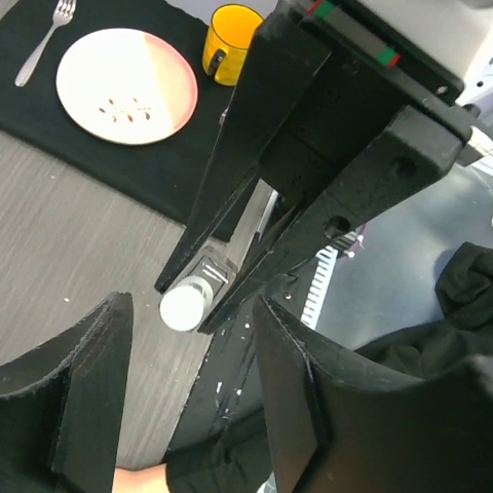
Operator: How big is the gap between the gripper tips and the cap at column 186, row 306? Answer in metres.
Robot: 0.010 metres
